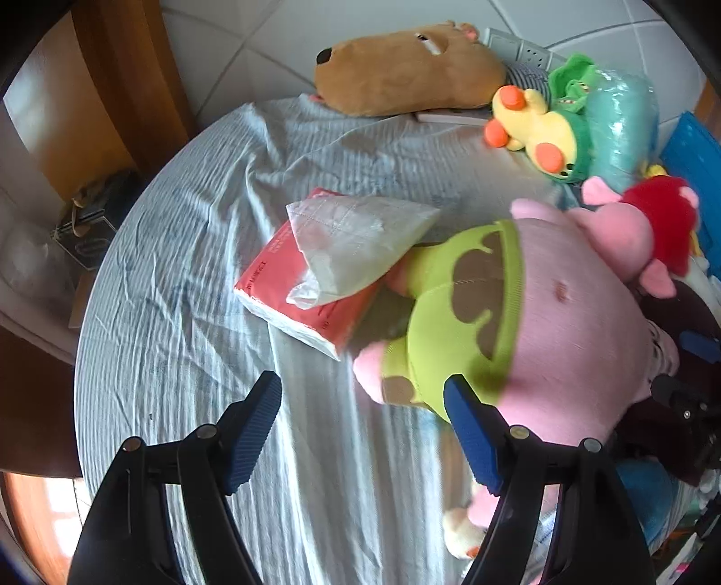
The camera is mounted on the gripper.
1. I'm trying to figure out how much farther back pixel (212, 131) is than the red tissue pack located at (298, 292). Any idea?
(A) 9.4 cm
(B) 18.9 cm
B
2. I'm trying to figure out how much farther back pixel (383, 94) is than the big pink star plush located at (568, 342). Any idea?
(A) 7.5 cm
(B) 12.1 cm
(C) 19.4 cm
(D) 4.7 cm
C
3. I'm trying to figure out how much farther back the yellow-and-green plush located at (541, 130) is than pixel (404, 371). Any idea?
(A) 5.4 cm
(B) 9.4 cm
B
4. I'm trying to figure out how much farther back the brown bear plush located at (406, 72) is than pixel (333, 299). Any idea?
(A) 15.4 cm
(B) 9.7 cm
B
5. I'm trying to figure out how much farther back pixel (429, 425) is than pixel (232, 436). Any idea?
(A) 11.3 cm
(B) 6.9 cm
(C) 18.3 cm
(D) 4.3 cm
A
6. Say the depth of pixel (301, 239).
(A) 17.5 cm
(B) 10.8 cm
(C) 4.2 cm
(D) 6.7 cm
A
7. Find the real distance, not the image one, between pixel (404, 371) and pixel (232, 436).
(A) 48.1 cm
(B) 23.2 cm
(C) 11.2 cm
C
